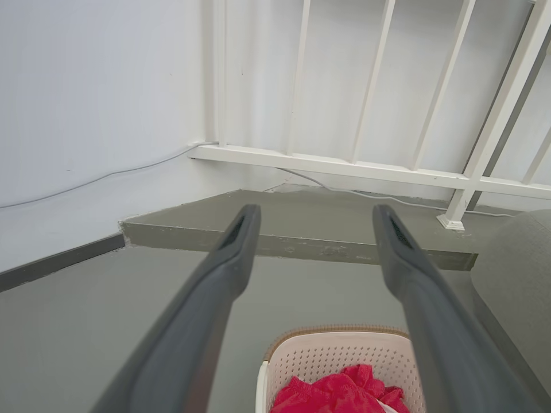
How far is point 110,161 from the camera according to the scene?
0.682 m

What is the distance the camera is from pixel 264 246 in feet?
2.600

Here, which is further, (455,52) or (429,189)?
(429,189)

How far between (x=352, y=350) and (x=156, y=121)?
0.666m

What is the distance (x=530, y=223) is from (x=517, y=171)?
631 millimetres

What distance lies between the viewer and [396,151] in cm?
102.5

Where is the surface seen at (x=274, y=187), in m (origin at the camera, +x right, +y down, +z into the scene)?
(-0.005, -0.075, 1.081)

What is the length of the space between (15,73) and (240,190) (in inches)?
24.41

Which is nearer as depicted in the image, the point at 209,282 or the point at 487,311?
the point at 209,282

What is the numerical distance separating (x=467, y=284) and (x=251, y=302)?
61.2 centimetres

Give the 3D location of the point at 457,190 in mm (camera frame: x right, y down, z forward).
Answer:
(593, -51, 851)

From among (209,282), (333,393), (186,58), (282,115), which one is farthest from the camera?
(282,115)

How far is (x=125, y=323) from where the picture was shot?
0.613 metres

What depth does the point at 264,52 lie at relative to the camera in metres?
0.801

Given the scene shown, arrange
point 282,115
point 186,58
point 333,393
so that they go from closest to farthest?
point 333,393 < point 186,58 < point 282,115

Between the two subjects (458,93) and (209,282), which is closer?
(209,282)

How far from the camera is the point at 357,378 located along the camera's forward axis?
0.488 m

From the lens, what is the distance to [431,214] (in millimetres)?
948

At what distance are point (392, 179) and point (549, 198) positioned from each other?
21.82 inches

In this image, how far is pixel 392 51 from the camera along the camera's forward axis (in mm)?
849

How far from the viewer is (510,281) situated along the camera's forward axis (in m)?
0.513

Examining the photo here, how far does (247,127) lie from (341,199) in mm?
413

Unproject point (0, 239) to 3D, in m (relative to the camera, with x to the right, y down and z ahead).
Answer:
(-0.570, 0.069, 0.612)
